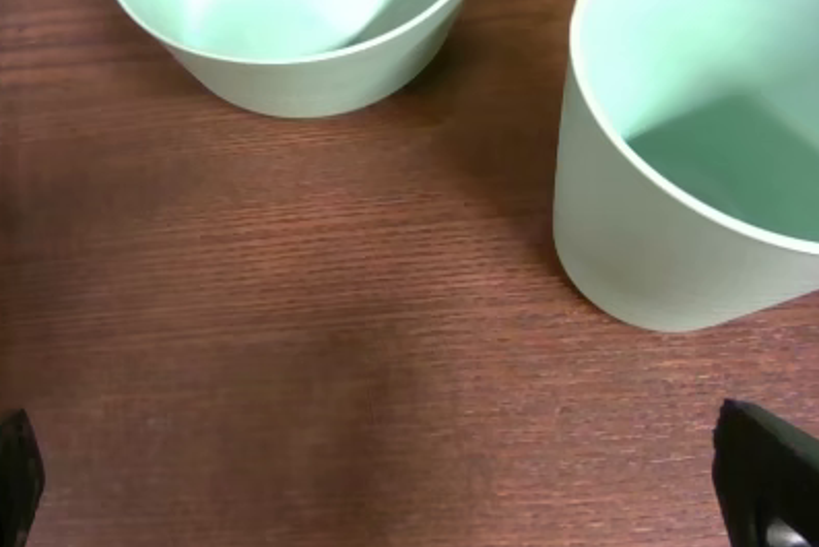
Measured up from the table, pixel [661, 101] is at 0.029m.
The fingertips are 0.085m off the table.
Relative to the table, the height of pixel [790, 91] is 0.044m.
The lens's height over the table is 0.185m.
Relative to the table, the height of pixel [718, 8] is 0.061m.
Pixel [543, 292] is 0.000m above the table.
